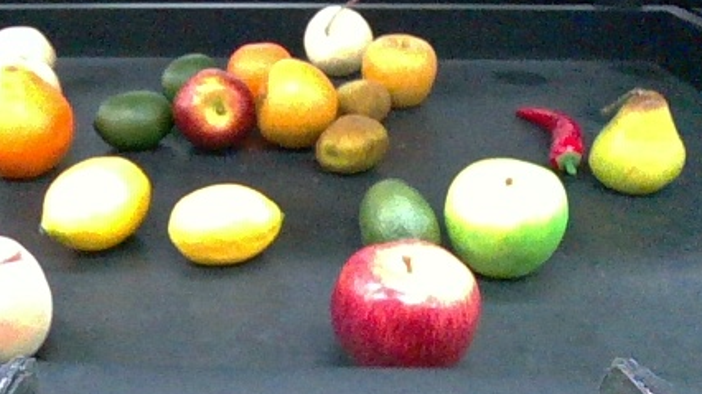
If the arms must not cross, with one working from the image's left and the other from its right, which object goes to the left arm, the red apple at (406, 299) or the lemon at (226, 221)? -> The lemon.
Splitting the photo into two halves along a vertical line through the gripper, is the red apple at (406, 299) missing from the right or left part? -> Left.
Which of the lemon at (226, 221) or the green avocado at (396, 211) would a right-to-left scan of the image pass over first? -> The green avocado.
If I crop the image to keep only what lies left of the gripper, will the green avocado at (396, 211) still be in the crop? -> No.
